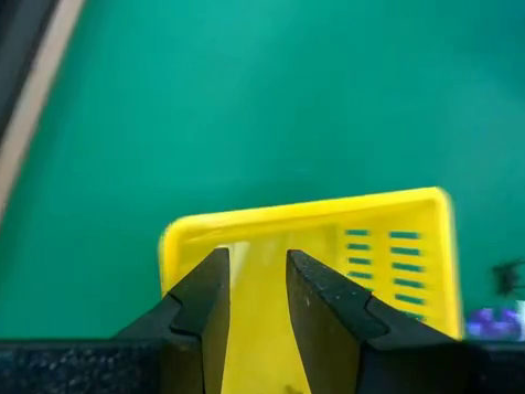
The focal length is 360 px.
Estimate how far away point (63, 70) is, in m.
0.141
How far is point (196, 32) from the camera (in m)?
0.160
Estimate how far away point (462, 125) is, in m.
0.221
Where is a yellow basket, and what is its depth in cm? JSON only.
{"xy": [379, 236], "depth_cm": 16.0}
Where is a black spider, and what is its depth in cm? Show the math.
Pixel: (506, 275)
Opposite edges: (509, 260), (515, 294)
Size in the image = √((515 - 509)² + (294 - 260)²) = 35 px
Actual size ≈ 2.4 cm
Depth = focal length × actual size / size in the image = 360 × 2.4 / 35 = 24.7 cm
